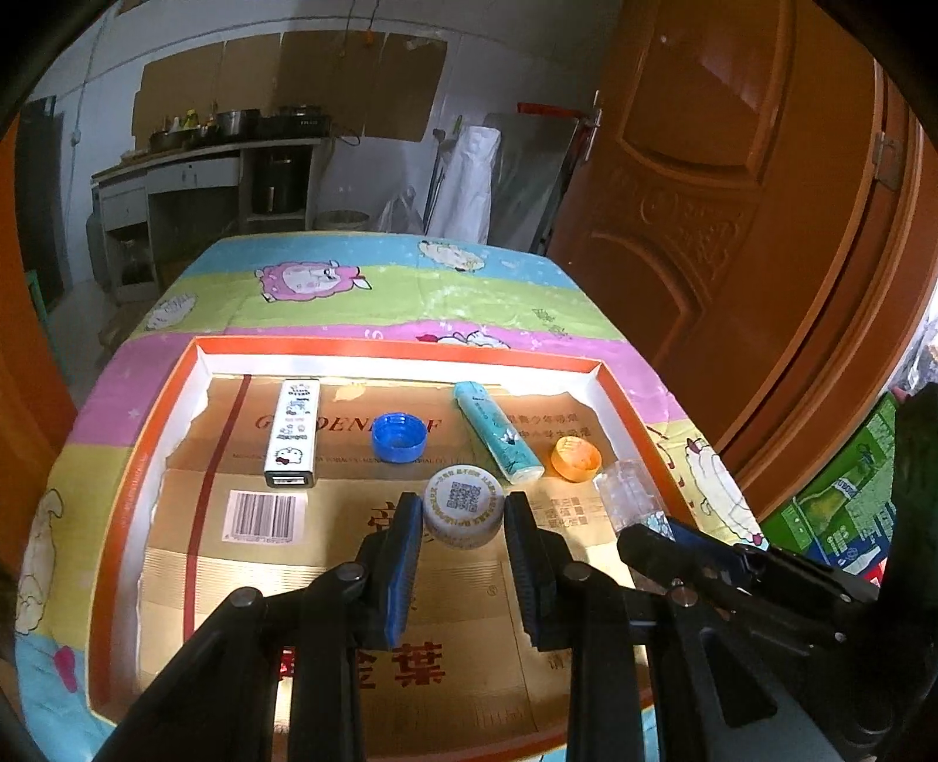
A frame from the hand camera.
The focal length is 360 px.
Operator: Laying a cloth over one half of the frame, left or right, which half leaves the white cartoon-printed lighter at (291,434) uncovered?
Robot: right
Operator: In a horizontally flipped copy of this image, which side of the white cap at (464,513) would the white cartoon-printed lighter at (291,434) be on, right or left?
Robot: right
